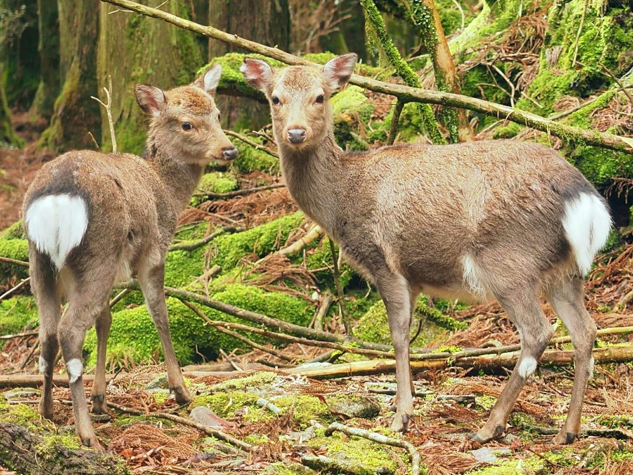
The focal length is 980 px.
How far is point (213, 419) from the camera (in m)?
6.180
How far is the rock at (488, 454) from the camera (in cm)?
569.9
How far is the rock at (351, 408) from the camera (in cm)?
644.9
